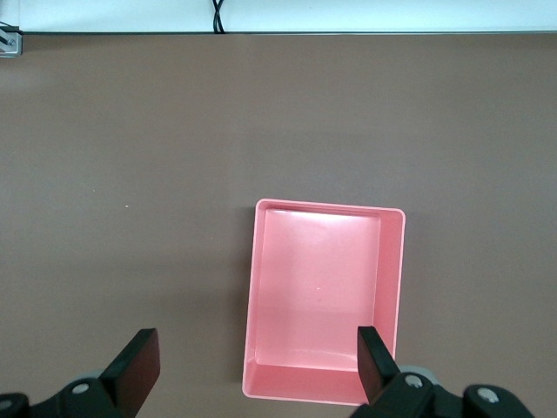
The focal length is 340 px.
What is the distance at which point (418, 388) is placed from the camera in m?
0.100

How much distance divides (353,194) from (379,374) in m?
0.539

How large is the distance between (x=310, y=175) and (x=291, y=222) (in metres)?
0.095

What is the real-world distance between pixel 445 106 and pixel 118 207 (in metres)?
0.651

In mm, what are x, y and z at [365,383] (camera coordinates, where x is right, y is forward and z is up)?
(34, 133, -69)

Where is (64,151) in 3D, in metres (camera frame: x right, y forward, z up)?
(-0.417, 0.645, 0.113)

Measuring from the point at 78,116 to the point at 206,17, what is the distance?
1.022 ft

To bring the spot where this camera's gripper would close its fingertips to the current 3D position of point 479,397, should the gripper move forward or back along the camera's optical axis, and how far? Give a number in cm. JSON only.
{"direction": "back", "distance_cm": 7.0}

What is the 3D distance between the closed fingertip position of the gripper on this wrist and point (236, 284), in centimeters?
48.6

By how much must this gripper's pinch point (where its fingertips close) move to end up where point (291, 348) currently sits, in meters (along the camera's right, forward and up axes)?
(0.032, 0.470, -0.201)

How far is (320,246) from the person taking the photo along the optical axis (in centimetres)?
63.6

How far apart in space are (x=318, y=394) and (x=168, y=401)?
296 mm

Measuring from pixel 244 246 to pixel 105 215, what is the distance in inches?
10.79

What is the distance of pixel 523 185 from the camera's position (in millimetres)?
631

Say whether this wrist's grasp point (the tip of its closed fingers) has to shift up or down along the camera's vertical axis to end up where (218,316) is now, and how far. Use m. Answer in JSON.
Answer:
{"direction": "down", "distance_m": 0.141}

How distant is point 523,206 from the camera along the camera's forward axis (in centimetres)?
63.1

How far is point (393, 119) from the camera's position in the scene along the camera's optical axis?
25.08 inches

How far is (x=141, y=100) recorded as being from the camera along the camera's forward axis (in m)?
0.644

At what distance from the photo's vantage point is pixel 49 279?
64.1 centimetres

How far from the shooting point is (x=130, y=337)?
638mm

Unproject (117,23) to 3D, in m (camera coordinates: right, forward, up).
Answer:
(-0.315, 0.646, 0.361)

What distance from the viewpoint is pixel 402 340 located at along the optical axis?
631mm
